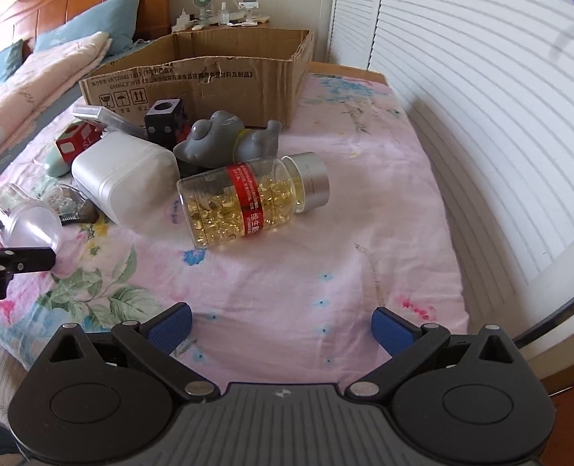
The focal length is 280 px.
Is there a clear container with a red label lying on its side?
Yes, a clear container with a red label is lying on its side.

What's the camera depth reading for the spot at (225, 139) (centimetres)?
approx. 19.0 cm

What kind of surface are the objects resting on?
A table with a pink floral covering

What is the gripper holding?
Nothing

Kindly provide the distance between the black cube at (165, 121) and the spot at (454, 194). (in centimetres)
approx. 42.4 cm

what is distance of the black cube at (165, 121) to the camera
(in centimetres)
approx. 21.1 cm

Give me the range from the camera to the open cardboard box at (217, 86). (in centimetres)
approx. 23.4 cm

